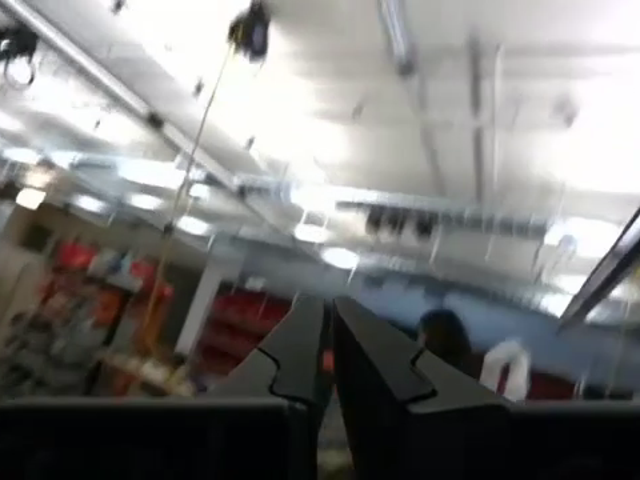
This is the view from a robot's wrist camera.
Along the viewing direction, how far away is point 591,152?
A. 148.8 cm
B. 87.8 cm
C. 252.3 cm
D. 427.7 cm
C
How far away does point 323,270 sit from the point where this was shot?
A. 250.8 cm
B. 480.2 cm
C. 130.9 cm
B
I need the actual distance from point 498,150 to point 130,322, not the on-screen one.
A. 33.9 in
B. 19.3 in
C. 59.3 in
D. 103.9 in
D
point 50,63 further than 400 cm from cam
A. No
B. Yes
A
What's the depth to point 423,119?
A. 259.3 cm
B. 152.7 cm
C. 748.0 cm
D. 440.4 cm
A
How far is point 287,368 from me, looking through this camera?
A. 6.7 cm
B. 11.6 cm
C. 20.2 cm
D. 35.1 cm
A
